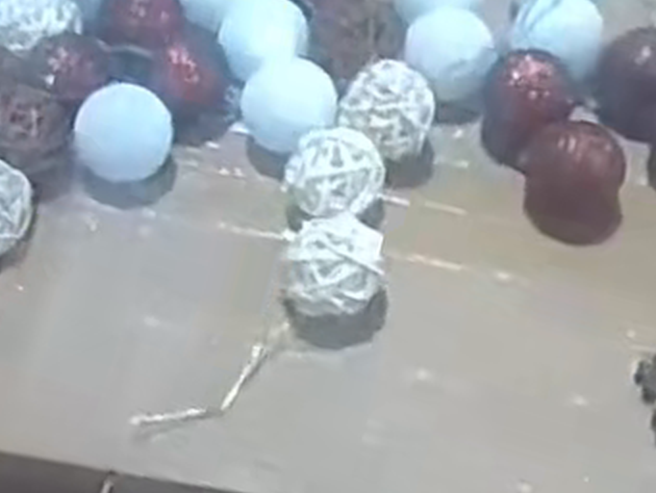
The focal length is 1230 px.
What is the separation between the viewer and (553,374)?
45.4 centimetres

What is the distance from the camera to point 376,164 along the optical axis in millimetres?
477

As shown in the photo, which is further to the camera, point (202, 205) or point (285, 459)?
point (202, 205)

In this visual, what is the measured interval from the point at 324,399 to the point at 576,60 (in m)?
0.183

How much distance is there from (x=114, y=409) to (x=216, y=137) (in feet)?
0.416

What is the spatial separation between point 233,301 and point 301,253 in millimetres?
38

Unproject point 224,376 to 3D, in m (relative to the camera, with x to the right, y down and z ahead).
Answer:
(-0.038, 0.047, 0.445)

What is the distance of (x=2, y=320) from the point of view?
45.4 centimetres

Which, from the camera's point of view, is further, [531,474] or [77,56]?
[77,56]

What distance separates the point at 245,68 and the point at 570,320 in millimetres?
166

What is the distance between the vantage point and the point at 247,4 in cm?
51.8

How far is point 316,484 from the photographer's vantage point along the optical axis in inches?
16.53

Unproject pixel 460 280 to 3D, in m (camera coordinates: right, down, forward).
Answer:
(0.051, 0.013, 0.482)

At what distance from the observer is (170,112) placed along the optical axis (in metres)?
0.500

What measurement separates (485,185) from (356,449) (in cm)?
13.5

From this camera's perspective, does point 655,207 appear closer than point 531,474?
No

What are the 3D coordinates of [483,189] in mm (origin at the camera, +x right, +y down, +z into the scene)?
(63, -23, 508)

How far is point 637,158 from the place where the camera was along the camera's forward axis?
1.674 ft

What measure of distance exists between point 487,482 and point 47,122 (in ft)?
0.715

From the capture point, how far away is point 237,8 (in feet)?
1.697

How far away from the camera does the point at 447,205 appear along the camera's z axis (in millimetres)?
504
